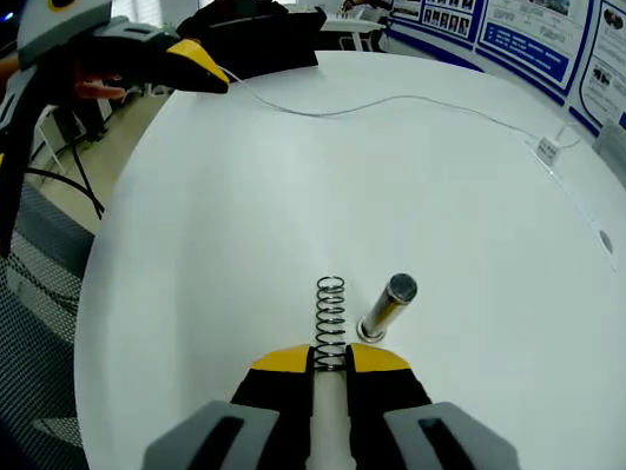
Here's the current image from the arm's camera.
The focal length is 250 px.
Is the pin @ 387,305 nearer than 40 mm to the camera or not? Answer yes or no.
no
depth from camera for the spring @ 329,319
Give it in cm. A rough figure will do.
13 cm
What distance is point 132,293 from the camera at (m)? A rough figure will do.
0.14 m
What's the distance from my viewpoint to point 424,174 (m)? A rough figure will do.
0.21 m
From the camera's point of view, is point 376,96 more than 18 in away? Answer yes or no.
no
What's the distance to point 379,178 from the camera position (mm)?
204 mm
